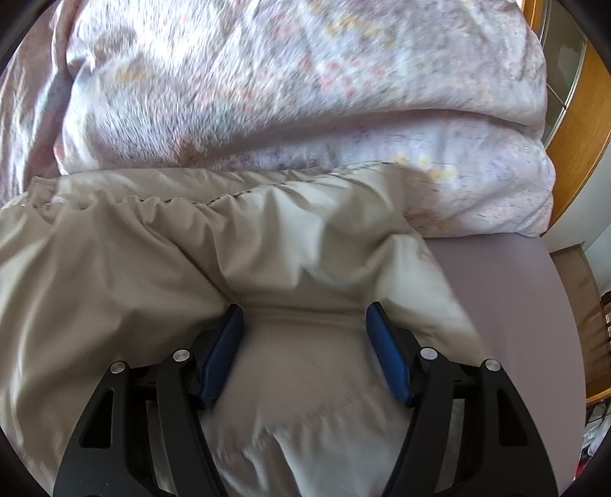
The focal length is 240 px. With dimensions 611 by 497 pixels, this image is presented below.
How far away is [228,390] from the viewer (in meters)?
0.074

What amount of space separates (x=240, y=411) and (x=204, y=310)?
0.153 ft

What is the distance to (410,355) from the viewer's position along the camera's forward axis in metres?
0.072

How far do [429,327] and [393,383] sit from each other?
0.037 metres

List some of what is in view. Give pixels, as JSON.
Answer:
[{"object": "mauve bedsheet", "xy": [515, 325]}, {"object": "wooden wardrobe", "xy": [580, 133]}]

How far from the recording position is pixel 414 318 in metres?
0.098

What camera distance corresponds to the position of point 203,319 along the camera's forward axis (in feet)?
0.306

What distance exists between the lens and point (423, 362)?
65 millimetres

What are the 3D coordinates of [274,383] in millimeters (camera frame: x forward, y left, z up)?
(82, 12, -53)

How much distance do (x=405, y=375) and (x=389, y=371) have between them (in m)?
0.011

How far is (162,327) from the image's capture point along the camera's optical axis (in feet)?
0.263

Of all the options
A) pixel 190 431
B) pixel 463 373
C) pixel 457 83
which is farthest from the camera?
pixel 457 83

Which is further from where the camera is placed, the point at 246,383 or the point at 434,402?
the point at 246,383

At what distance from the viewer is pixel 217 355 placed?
75 mm

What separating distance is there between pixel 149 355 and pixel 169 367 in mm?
24

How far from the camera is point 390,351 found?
0.257ft

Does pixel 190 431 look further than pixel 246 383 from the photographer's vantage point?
No

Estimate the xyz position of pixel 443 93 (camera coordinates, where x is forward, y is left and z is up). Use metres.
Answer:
(0.111, -0.093, 0.103)
